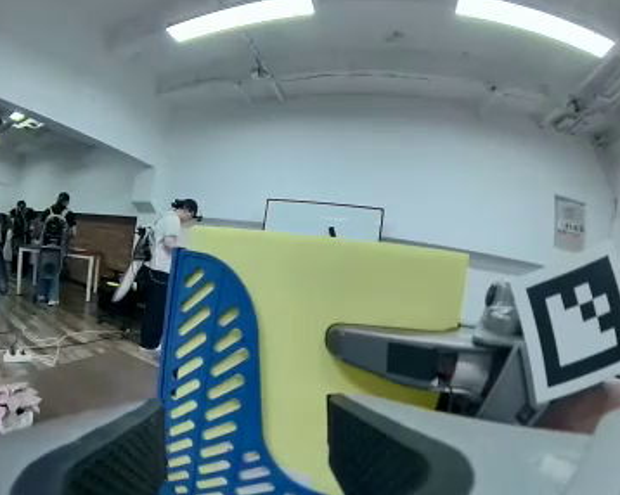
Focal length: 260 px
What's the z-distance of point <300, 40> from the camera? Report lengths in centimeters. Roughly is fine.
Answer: About 228cm from the camera.
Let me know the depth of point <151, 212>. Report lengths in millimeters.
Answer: Point <151, 212> sits about 3086mm away.
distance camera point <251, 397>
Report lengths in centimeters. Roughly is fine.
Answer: That's 19cm.
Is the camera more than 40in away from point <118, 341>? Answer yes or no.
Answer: yes
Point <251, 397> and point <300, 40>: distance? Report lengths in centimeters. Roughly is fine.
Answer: About 301cm.
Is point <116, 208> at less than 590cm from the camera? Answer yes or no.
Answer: yes
